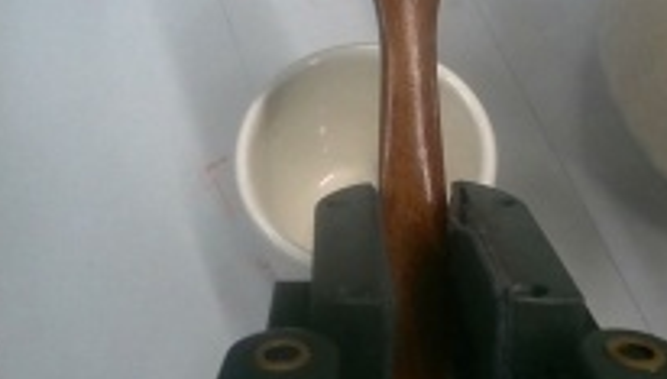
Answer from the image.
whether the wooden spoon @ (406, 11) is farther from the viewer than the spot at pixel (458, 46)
no
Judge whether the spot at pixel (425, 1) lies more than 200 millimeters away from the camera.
no
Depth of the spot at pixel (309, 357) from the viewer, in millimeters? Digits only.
71
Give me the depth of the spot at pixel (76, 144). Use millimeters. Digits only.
256
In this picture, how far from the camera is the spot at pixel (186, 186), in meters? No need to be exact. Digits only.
0.25
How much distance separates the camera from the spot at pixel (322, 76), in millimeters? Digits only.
185
